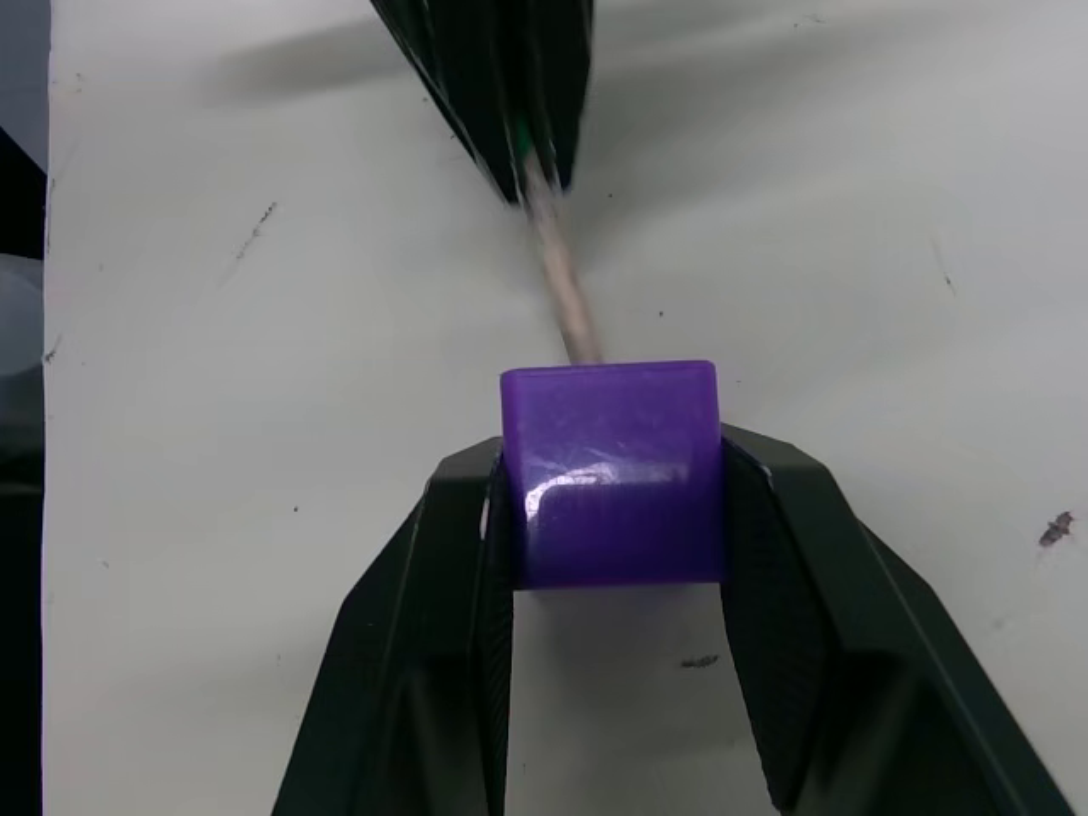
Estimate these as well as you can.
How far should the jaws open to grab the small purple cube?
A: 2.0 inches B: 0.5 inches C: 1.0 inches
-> C
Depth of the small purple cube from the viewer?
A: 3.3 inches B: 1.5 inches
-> A
